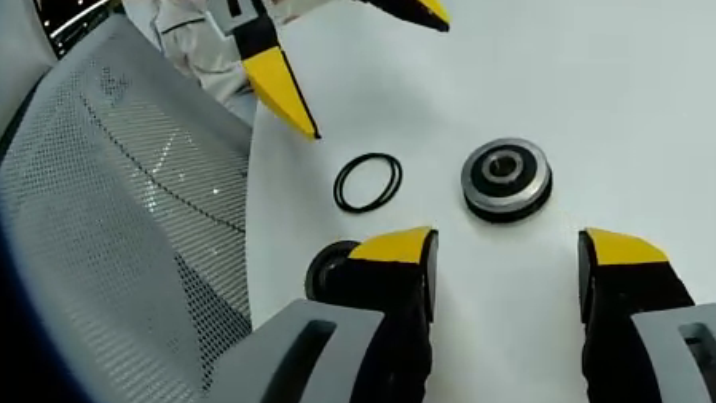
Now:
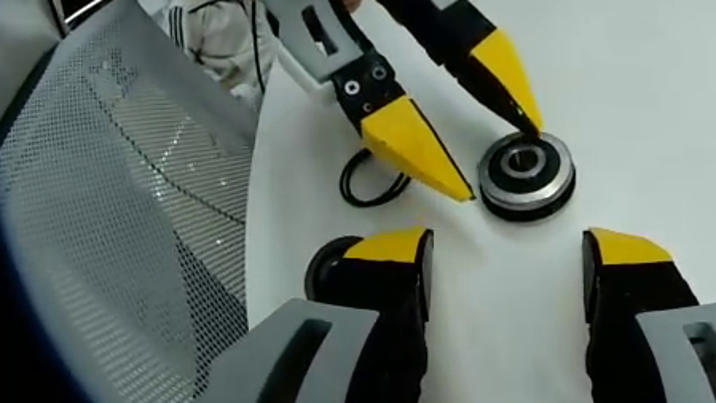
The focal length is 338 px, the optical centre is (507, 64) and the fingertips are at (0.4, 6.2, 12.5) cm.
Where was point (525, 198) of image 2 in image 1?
[506, 201]
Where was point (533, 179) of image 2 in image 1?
[512, 183]
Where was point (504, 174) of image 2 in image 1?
[485, 179]
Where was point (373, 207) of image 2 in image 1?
[366, 214]
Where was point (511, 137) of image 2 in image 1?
[490, 145]
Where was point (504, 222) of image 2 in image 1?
[488, 224]
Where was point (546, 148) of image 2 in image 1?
[523, 154]
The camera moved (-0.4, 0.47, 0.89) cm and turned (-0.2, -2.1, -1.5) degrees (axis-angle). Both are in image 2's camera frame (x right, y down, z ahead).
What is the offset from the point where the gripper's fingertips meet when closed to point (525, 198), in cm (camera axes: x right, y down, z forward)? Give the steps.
In image 1: (506, 201)
Lens distortion: too large to triangulate
Depth by eye ≈ 12.8 cm
Right of the camera ≈ 0.7 cm
Down from the camera ≈ 5.4 cm
From the fingertips = (right, down, depth) − fingertips = (0.7, 5.4, 12.8) − (0.4, 6.2, 12.5) = (0.3, -0.8, 0.3) cm
If I closed now, would that point be between the fingertips? yes
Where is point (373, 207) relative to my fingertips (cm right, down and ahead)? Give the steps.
In image 1: (366, 214)
Lens distortion: too large to triangulate
Depth by eye ≈ 15.1 cm
Right of the camera ≈ -6.8 cm
Down from the camera ≈ 7.3 cm
From the fingertips = (right, down, depth) − fingertips = (-6.8, 7.3, 15.1) − (0.4, 6.2, 12.5) = (-7.2, 1.1, 2.6) cm
If I closed now, would that point be between the fingertips? no
